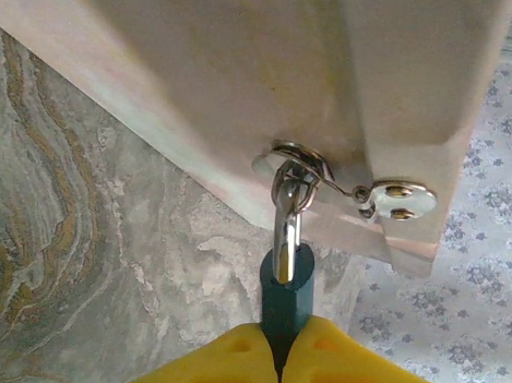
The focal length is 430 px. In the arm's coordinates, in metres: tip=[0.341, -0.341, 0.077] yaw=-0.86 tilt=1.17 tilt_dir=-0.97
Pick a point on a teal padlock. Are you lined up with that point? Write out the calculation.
Teal padlock: at (286, 294)
Going straight down, the gripper lands at: (72, 278)
Gap right in the image ≈ 0.000 m
Gap up in the image ≈ 0.017 m (as if seen from straight overhead; perspective puts the point's pixel below the landing spot)
Image right, in the arm's axes = (cos(yaw), sin(yaw)) = (cos(-0.86), sin(-0.86)) = (0.652, -0.758)
Image up, in the arm's axes = (-sin(yaw), cos(yaw)) = (0.758, 0.652)
Move = gap right × image right + gap up × image up = 0.000 × (0.652, -0.758) + 0.017 × (0.758, 0.652) = (0.013, 0.011) m
Goal = tip + move = (0.341, -0.341) + (0.013, 0.011) = (0.354, -0.330) m
Length of the move = √(0.013² + 0.011²) = 0.017 m
Lined up (within 0.02 m)? 0.017 < 0.02, so yes
